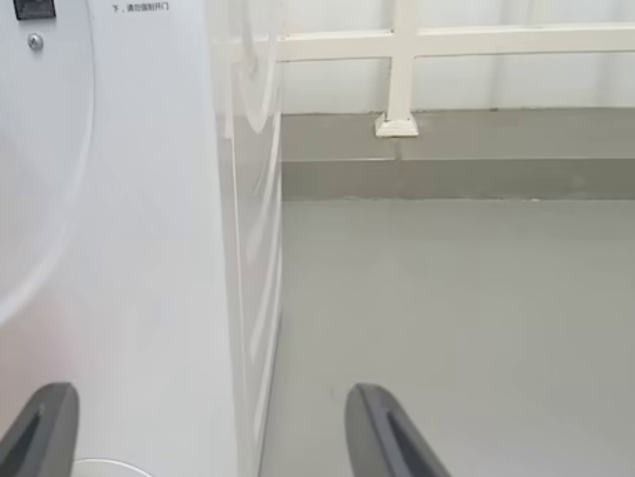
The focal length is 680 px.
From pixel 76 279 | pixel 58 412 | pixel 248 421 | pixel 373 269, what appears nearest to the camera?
pixel 58 412

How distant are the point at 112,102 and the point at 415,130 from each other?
1.009m

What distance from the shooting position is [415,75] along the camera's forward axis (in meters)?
1.440

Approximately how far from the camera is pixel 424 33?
51.74 inches

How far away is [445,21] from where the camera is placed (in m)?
1.379

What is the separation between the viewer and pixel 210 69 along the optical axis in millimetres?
373

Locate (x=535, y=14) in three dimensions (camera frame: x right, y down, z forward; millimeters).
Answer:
(368, -385, 1350)

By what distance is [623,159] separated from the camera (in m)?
1.244

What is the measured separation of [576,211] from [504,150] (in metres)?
0.159

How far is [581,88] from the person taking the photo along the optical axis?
1.470m

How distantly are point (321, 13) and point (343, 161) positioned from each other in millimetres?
296

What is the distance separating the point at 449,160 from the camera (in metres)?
1.254

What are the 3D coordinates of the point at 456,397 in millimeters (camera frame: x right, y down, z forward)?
(156, 183, 799)

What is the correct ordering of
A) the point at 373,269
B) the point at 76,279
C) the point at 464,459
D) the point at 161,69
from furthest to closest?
the point at 373,269 > the point at 464,459 > the point at 76,279 > the point at 161,69

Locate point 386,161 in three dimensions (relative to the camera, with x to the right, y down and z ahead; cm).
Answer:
(11.0, -12.9, 125.8)

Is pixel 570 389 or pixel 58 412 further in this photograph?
pixel 570 389

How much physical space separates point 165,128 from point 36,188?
0.344 feet

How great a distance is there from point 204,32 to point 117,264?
15.1 centimetres

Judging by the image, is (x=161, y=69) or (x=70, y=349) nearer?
(x=161, y=69)

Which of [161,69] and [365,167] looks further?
[365,167]

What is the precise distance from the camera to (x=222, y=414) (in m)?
0.480

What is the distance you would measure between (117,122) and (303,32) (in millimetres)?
1032

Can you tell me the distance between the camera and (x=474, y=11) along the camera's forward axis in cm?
137.5
